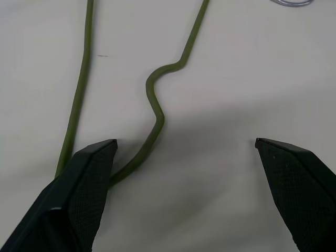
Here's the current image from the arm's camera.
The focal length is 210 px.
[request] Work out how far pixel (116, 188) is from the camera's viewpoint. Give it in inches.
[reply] 3.7 inches.
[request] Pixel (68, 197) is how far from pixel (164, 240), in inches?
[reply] 2.0 inches.
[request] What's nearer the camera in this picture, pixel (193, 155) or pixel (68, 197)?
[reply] Pixel (68, 197).
